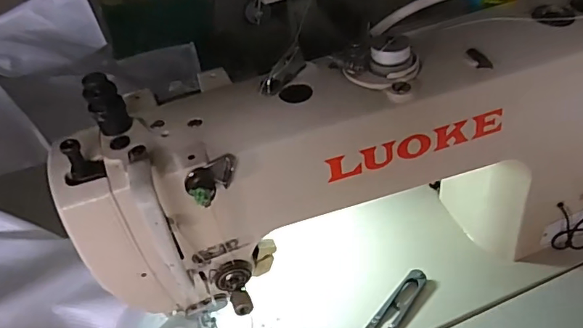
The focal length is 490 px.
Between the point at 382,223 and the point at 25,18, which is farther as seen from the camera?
the point at 25,18

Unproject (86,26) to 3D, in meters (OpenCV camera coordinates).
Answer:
(-0.574, -0.389, 1.489)

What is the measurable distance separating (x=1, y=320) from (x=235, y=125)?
0.224 metres

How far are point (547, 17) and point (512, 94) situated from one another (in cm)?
7.5

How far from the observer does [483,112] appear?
1.044 ft

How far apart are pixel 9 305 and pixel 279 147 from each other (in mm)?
240

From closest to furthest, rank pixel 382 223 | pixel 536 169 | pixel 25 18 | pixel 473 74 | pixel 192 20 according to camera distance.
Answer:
pixel 473 74 → pixel 536 169 → pixel 382 223 → pixel 25 18 → pixel 192 20

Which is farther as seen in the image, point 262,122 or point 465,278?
point 465,278

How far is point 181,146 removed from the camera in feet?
0.957

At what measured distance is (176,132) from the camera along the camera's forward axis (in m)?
0.301

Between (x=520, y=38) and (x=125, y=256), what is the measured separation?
11.68 inches

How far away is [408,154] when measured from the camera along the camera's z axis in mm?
318

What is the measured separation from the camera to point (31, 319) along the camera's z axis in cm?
38.2

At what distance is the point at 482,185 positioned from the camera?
444mm

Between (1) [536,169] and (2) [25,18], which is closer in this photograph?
(1) [536,169]

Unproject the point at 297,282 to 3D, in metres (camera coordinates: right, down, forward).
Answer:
(0.007, 0.115, 0.475)

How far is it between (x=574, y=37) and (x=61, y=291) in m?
0.441

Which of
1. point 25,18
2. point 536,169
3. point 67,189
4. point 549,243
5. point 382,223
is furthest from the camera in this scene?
point 25,18

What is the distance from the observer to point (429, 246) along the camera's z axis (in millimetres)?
488

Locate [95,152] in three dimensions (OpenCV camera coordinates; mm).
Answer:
(-110, -6, 295)

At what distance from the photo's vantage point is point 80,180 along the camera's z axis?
0.283 metres

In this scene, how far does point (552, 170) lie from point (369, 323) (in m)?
0.202

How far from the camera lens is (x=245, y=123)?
11.85 inches
